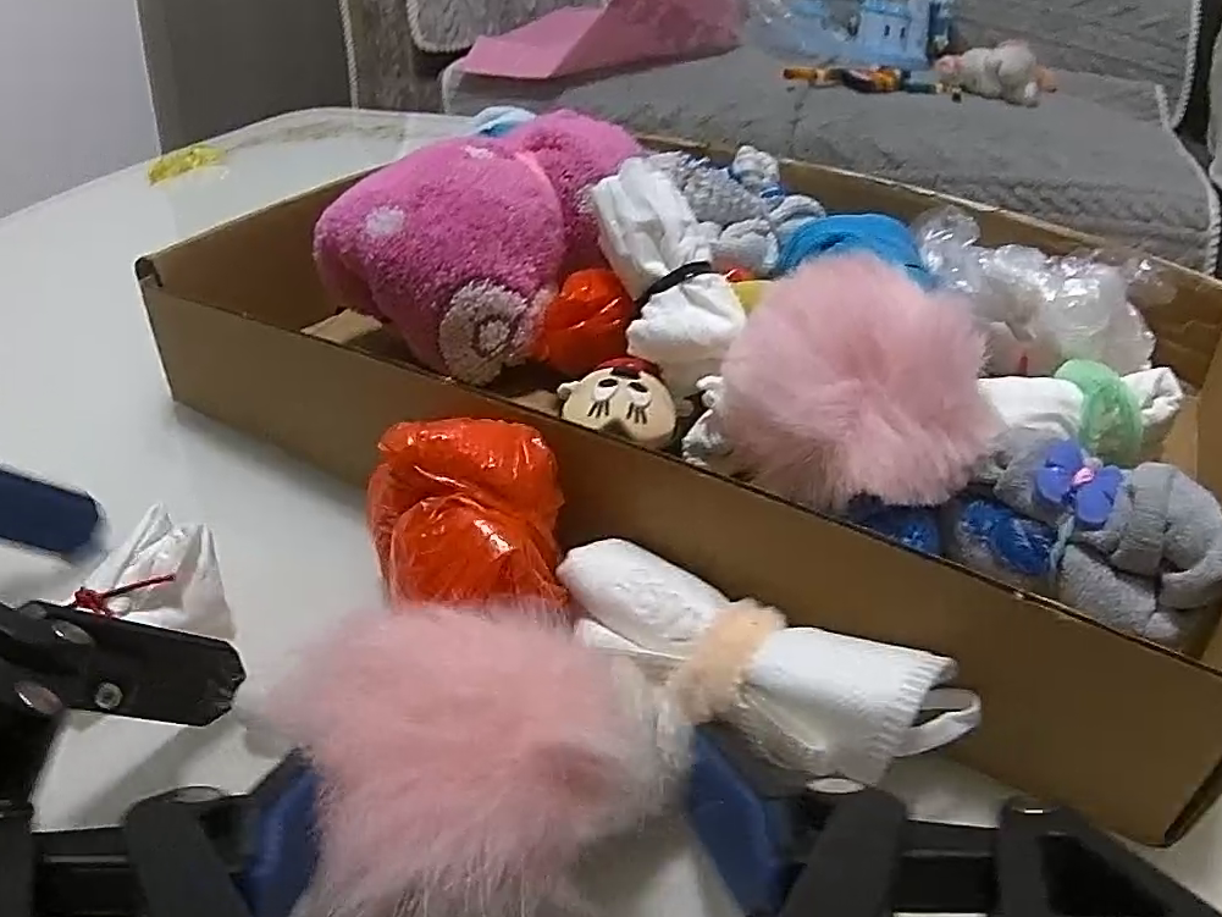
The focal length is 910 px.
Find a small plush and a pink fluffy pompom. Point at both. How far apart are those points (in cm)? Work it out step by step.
Small plush: at (618, 395), depth ≈ 21.3 cm
Pink fluffy pompom: at (849, 379), depth ≈ 18.8 cm
Offset in the image plane ≈ 4.9 cm
Depth offset = 21.3 - 18.8 = 2.5 cm
Distance = √(offset in the image plane² + depth offset²) = √(4.9² + 2.5²) = 5.5 cm
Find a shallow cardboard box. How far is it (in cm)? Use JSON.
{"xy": [1113, 725], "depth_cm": 13.2}
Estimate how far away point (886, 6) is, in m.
1.242
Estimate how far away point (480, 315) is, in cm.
25.8
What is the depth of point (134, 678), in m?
0.150
